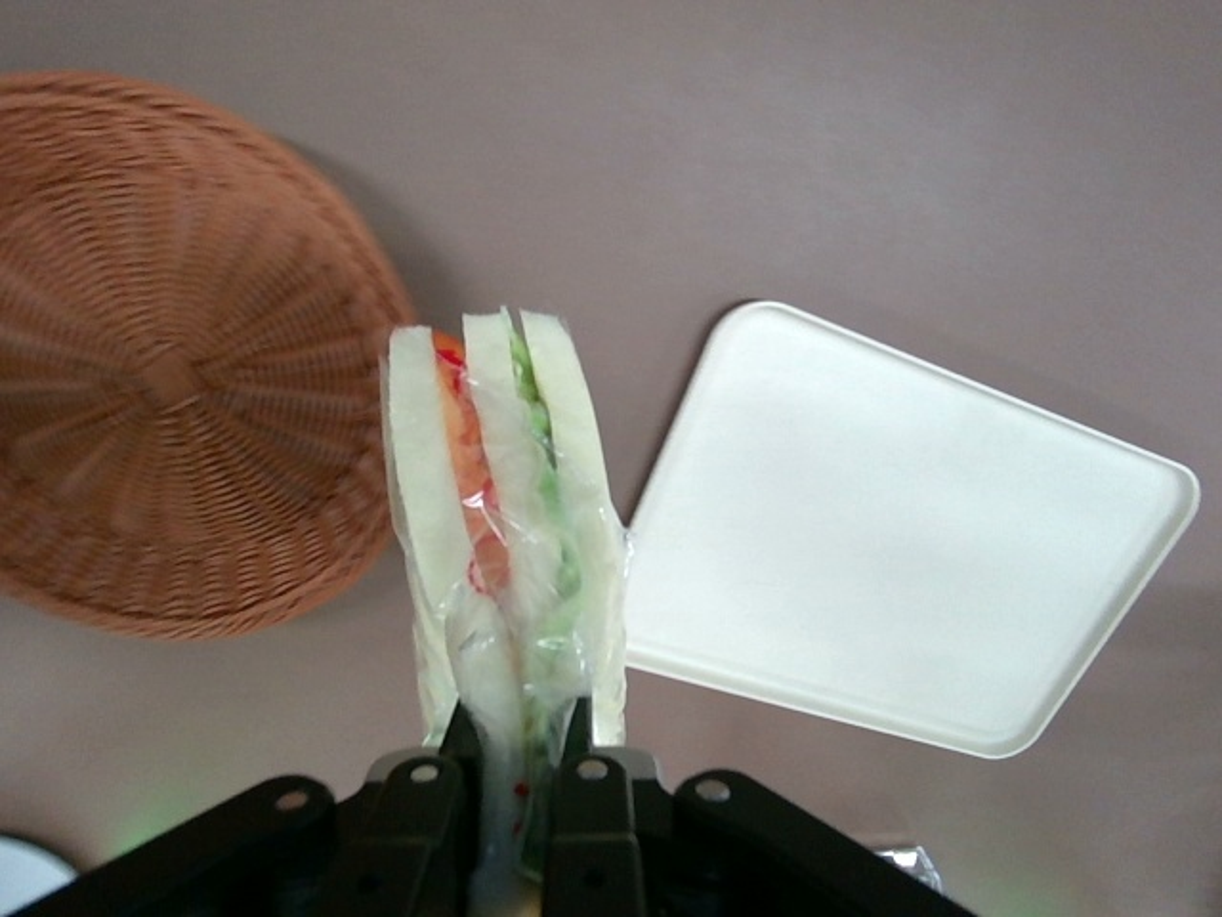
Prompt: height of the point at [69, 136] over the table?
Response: 3 cm.

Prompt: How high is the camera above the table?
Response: 44 cm.

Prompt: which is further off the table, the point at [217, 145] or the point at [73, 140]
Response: The point at [217, 145].

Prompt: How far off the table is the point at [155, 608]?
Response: 5 cm.

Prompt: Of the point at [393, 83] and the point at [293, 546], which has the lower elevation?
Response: The point at [393, 83].

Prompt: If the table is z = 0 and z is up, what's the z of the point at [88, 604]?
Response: 5 cm.

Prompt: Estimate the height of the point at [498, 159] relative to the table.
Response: 0 cm.

